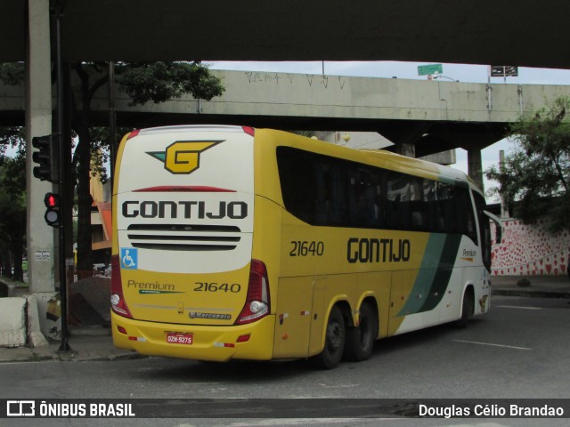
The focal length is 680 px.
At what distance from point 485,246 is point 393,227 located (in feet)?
17.7

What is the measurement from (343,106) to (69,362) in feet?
60.7

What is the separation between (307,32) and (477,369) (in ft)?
34.0

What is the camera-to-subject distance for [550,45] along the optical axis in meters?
18.7

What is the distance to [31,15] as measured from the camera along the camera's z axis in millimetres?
14422

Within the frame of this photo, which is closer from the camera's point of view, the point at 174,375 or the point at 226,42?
the point at 174,375

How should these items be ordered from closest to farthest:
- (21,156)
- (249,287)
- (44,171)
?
(249,287)
(44,171)
(21,156)

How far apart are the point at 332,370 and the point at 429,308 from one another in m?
4.05

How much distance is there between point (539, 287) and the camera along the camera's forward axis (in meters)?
25.6

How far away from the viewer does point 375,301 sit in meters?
11.9

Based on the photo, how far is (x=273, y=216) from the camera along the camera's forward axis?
30.6 ft

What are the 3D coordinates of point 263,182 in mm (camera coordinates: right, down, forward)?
(-296, -417, 9281)

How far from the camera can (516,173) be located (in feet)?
88.8

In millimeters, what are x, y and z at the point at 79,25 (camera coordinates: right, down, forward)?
(-5151, -4727, 17172)

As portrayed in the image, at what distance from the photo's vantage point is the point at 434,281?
46.1ft

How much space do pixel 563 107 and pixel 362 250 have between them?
17.1m

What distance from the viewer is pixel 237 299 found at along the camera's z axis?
9156mm

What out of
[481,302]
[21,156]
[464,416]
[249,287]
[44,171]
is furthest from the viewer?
[21,156]

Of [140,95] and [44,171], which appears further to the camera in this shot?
[140,95]

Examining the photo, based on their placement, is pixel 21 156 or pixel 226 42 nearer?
pixel 226 42

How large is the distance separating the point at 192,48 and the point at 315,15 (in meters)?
3.74

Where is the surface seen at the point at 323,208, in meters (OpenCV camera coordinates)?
(0.59, -0.07, 10.39)

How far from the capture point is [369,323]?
11.7 meters
